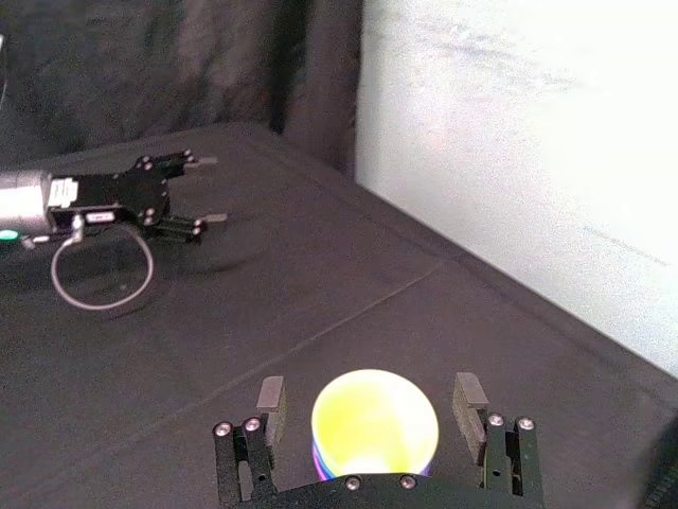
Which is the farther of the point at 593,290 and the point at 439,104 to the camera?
the point at 439,104

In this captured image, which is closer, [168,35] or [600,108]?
[600,108]

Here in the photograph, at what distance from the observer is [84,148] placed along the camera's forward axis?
2.400ft

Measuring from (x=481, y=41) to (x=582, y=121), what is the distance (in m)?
0.217

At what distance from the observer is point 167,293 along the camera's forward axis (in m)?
0.441

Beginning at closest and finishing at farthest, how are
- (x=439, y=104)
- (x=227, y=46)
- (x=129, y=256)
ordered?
(x=129, y=256)
(x=227, y=46)
(x=439, y=104)

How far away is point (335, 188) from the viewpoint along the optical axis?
0.635 m

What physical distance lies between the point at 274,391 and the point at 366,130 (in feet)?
3.069

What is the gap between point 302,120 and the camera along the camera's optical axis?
924 mm

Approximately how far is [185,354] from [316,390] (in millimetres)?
125

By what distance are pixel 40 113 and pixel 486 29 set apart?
736mm

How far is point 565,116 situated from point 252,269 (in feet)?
1.662

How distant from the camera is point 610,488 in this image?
0.948ft

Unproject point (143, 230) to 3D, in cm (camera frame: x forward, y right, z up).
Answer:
(37.7, -18.1, 2.8)

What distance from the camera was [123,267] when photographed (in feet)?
1.540

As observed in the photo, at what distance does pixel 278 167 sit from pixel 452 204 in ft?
1.250

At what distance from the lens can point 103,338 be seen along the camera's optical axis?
0.388 m

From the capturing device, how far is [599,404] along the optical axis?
341 mm

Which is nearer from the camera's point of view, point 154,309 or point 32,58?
point 154,309

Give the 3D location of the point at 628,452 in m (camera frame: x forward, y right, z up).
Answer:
(0.310, 0.214, -0.143)

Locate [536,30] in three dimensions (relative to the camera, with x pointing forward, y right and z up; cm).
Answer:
(60.6, 28.4, 33.9)

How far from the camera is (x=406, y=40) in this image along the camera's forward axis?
0.818 meters

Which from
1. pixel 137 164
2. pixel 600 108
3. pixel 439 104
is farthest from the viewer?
pixel 439 104
